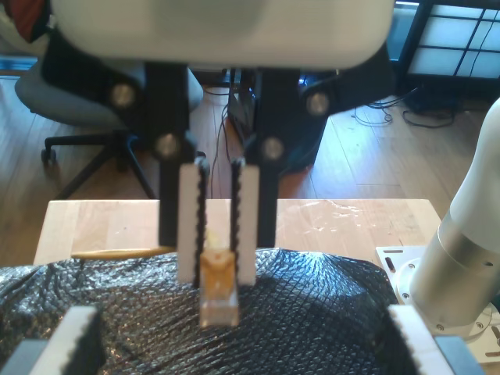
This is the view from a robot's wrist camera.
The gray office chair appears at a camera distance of 51.8 inches.
